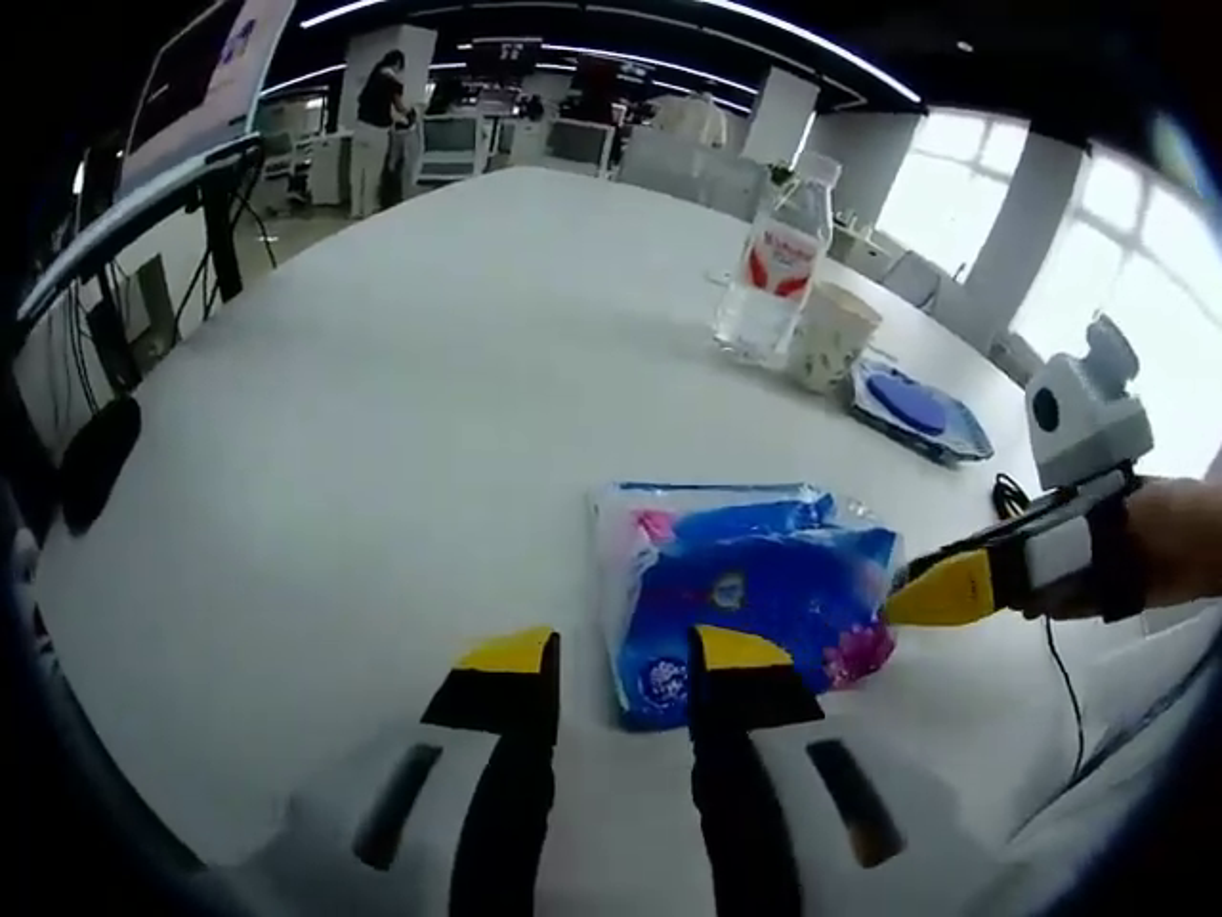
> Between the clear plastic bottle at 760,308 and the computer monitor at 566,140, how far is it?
2.369 m
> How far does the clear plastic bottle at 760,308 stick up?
0.155 m
